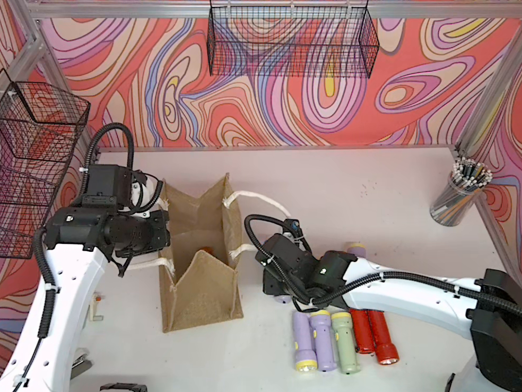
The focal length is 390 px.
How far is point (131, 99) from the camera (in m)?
1.12
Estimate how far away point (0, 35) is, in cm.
84.5
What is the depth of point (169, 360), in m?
0.84
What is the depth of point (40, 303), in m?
0.44
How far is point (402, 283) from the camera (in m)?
0.53
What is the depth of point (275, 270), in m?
0.63
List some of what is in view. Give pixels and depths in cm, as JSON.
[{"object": "aluminium frame post", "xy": [42, 36], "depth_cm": 94.6}, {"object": "metal cup with pencils", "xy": [467, 178], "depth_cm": 92.0}]
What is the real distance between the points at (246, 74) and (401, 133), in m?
0.53
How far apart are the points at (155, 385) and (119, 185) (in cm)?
49.0
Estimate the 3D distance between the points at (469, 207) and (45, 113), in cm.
111.3
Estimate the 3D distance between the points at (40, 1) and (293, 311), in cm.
91.2
